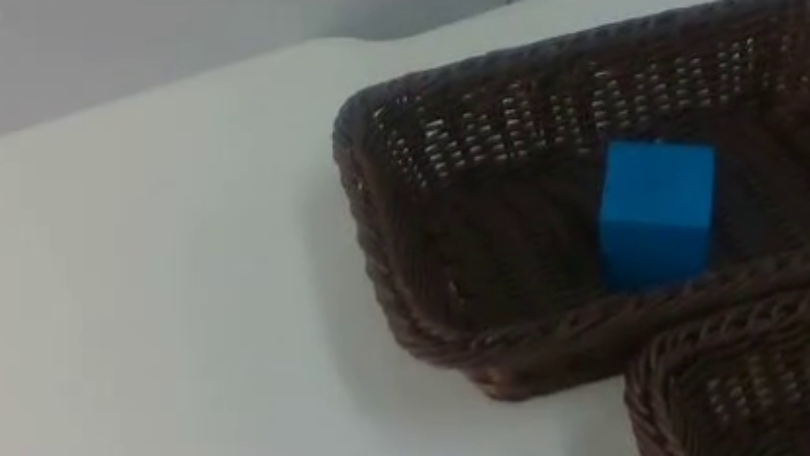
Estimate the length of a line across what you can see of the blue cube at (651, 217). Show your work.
Real span ≈ 4.9 cm
Endpoints: (599, 217), (711, 217)
Apparent span = 711 - 599 = 112 px
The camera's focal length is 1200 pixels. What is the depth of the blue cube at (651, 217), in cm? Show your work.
Distance from the camera = focal length × real span / apparent span = 1200 × 4.9 / 112 = 52.5 cm
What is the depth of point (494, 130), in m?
0.618
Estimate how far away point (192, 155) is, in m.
0.681
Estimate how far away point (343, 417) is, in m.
0.549
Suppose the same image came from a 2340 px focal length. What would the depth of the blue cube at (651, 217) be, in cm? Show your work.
Distance from the camera = focal length × real span / apparent span = 2340 × 4.9 / 112 = 102.4 cm
